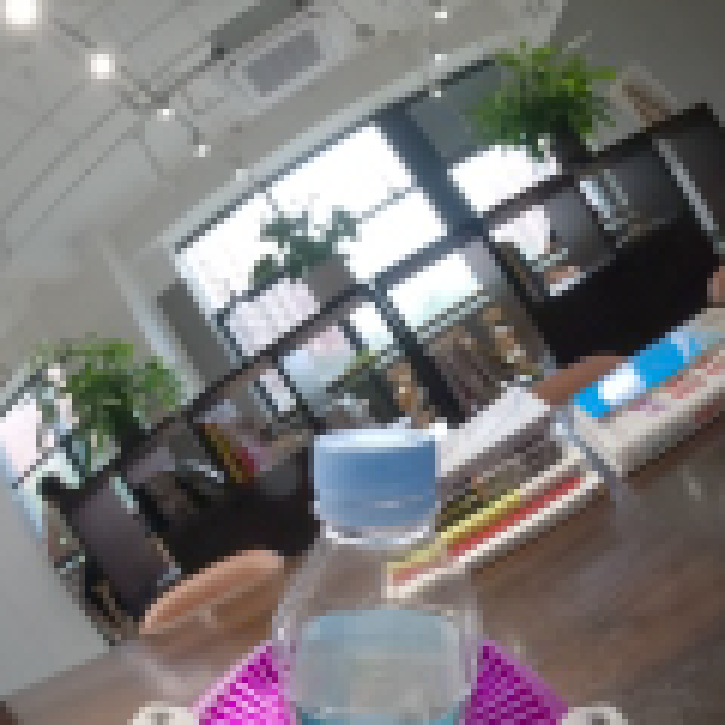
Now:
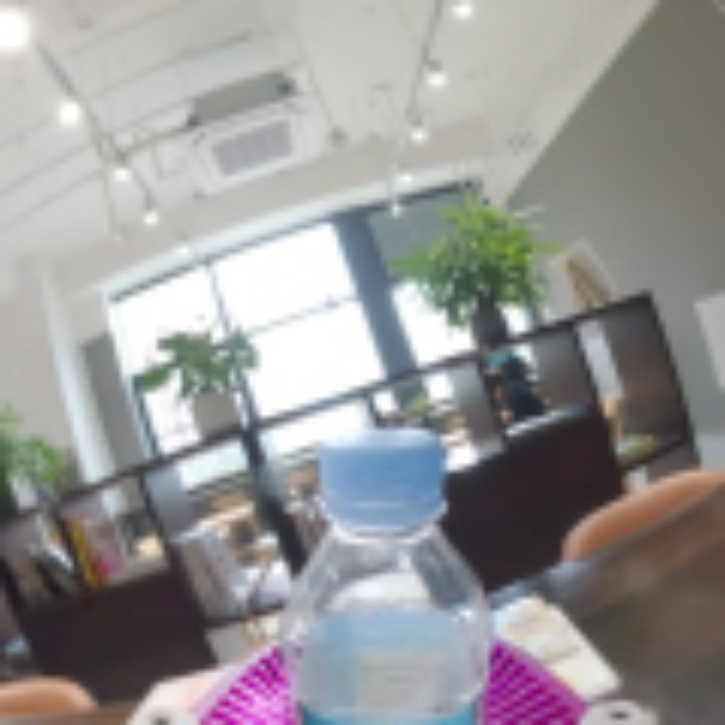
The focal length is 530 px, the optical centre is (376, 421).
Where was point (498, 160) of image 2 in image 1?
[519, 29]
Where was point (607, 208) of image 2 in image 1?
[638, 53]
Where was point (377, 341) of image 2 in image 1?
[444, 218]
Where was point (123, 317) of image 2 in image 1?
[192, 261]
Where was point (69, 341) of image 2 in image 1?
[144, 298]
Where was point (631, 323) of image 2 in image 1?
[695, 134]
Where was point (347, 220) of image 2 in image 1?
[389, 116]
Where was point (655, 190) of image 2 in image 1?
[679, 28]
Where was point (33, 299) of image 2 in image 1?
[98, 268]
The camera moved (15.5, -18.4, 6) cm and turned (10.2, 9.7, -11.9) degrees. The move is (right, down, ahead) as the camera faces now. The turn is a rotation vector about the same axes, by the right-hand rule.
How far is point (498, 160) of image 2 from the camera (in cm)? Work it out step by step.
Match in image 1: (519, 29)
Lens distortion: too large to triangulate
Depth by eye ~ 562.8 cm
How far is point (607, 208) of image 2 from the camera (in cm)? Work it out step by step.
Match in image 1: (638, 53)
Lens distortion: too large to triangulate
Depth by eye ~ 411.4 cm
